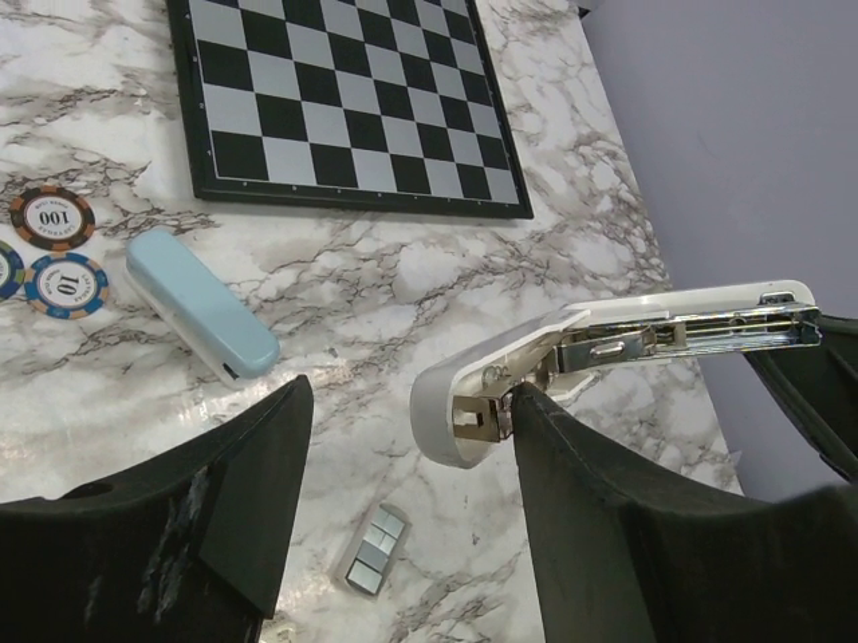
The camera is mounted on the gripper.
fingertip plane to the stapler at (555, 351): 3.3 centimetres
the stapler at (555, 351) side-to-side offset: right 5.0 centimetres
